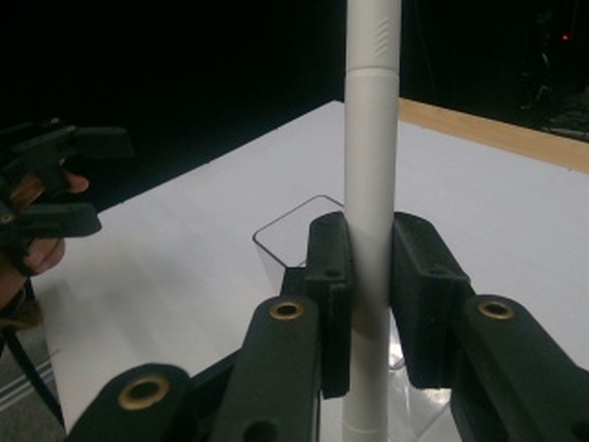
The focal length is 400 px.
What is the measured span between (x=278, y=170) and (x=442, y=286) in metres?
0.49

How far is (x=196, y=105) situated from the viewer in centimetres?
76.5

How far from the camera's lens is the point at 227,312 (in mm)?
360

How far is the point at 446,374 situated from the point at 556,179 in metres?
0.42

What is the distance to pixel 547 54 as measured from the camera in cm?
178.6

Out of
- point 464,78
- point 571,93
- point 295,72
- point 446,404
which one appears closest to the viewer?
point 446,404

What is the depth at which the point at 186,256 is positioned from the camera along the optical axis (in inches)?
17.26

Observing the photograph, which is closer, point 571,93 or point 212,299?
point 212,299

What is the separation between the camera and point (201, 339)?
34.1 centimetres

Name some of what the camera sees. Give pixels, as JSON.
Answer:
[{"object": "pen", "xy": [370, 166]}]

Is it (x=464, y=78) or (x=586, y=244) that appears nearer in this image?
(x=586, y=244)

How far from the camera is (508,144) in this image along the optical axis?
0.51 metres

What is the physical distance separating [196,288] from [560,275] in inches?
12.72

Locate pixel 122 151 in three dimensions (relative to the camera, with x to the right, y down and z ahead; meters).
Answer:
(-0.146, -0.059, 0.353)

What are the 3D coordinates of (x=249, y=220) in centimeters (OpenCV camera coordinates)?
(-5.1, -0.1, 47.1)

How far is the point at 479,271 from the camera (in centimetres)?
33.1

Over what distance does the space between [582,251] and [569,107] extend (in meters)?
2.00

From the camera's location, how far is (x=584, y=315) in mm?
276
